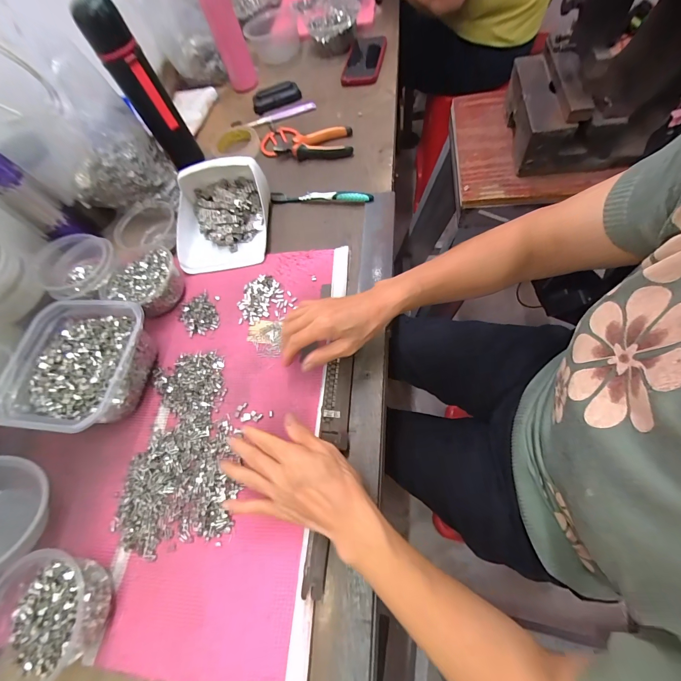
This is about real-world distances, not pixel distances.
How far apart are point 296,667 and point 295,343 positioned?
309 mm

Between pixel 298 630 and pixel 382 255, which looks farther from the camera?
pixel 382 255

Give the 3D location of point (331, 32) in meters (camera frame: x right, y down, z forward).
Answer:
(-0.021, -0.703, 0.738)

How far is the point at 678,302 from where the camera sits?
218 mm

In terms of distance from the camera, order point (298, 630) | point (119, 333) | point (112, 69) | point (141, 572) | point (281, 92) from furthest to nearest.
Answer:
point (281, 92)
point (112, 69)
point (119, 333)
point (141, 572)
point (298, 630)

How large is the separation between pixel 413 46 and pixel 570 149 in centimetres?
83.4

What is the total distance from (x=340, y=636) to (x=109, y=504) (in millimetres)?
313

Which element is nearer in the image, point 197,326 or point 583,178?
point 197,326

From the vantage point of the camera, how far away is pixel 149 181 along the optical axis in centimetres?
56.6

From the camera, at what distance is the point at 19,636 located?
1.050ft

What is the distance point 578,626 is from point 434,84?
1619 millimetres

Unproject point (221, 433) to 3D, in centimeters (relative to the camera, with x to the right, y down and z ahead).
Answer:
(-15.0, 11.8, 41.0)

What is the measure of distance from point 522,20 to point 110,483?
1351 millimetres

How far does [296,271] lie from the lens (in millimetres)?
501

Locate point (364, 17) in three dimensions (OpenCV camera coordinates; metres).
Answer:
(0.057, -0.764, 0.766)

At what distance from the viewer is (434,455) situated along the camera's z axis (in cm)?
56.1

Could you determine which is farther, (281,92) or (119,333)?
(281,92)

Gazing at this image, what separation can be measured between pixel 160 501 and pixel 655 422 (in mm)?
476

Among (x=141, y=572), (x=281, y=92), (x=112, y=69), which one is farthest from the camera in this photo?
(x=281, y=92)

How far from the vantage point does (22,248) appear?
1.825ft

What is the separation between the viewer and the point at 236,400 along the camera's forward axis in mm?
427

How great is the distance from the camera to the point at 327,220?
0.545 m

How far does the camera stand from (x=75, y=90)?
1.540ft
